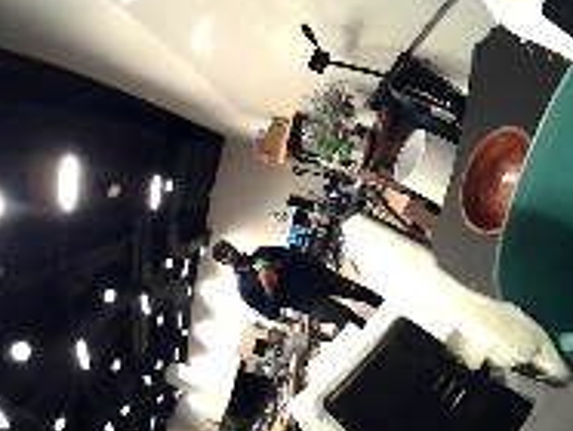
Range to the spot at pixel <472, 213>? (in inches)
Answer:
14.4 in
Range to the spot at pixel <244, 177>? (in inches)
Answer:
260.2 in
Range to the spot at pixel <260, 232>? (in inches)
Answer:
259.6 in
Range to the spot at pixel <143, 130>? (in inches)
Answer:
132.1 in
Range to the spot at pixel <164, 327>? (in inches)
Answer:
227.0 in
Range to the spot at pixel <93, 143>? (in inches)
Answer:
98.9 in
